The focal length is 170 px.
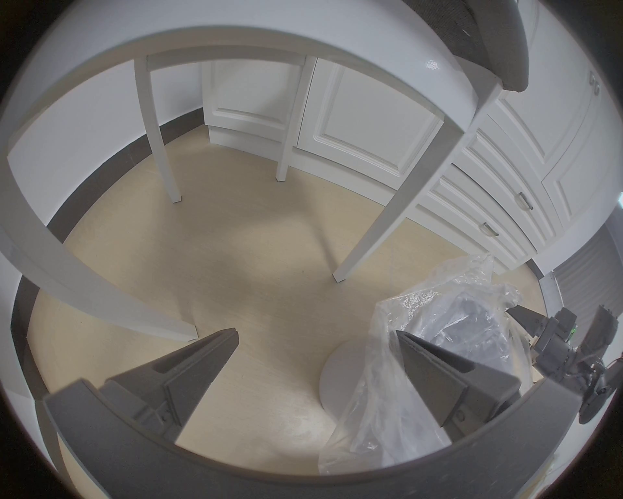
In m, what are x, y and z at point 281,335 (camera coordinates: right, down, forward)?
(-0.056, 0.162, 0.296)

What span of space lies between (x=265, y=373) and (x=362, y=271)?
316 millimetres

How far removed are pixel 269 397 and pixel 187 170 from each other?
0.681 m

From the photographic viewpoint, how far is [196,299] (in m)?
0.286

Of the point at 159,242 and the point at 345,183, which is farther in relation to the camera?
the point at 345,183

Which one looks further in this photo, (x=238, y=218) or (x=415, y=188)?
(x=238, y=218)

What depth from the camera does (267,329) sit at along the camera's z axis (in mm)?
294

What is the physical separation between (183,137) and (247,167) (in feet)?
1.441

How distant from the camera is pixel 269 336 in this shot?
11.38 inches

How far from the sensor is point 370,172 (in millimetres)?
506

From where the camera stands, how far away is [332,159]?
0.511m

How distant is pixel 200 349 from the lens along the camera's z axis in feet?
0.197

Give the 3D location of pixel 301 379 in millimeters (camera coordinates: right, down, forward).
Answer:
(-17, 236, 259)

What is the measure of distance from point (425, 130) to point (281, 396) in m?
0.695

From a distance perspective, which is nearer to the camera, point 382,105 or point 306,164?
point 382,105

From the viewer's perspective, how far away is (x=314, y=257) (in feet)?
1.333

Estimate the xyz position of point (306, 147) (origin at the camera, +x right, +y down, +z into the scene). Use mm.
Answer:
(-15, -333, 501)

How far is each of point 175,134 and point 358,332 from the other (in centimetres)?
103.1

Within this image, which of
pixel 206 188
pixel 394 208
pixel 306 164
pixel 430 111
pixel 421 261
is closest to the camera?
pixel 394 208

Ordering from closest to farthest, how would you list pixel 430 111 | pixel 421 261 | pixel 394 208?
pixel 394 208 < pixel 430 111 < pixel 421 261

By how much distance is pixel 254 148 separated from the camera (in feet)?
1.839

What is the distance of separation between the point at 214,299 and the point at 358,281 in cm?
32.4

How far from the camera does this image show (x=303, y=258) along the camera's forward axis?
0.397m
